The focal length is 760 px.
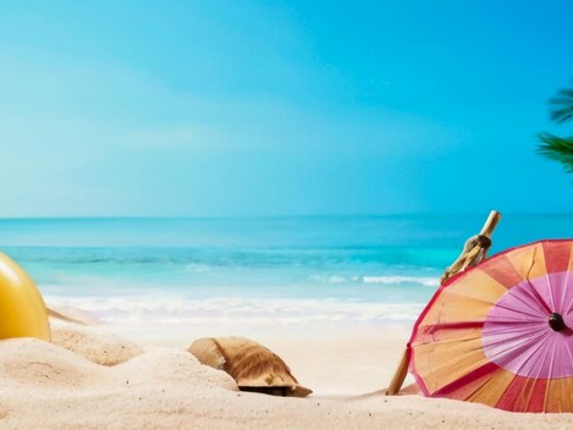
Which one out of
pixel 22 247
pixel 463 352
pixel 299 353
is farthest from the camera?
pixel 22 247

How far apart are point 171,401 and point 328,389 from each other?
249cm

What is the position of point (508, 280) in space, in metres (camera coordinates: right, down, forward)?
(0.99, 0.29, 3.41)

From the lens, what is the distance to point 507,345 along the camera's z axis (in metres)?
3.15

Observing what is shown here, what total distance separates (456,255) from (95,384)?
2119cm

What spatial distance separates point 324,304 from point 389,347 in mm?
6986

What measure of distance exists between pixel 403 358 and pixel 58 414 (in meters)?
1.90

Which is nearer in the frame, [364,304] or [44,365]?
[44,365]

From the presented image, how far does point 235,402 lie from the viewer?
237 cm

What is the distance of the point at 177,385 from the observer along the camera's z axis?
264 cm

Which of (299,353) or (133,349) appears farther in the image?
(299,353)

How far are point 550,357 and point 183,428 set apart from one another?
5.09ft

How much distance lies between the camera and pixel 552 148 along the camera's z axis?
4.31 meters

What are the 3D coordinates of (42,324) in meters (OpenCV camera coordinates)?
(-1.02, 0.45, 3.16)

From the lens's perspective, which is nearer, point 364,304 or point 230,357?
point 230,357

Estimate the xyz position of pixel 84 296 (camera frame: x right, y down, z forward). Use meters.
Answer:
(-3.91, 1.57, 14.75)

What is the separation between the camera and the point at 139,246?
27.2 meters

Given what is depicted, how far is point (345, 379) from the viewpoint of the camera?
16.6 ft

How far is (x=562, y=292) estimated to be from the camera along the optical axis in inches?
124

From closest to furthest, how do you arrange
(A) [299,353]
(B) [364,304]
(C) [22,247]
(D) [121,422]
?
(D) [121,422], (A) [299,353], (B) [364,304], (C) [22,247]

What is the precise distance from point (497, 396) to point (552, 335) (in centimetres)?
33

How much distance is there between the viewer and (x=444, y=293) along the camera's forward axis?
3.66 meters

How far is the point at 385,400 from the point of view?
2.66m
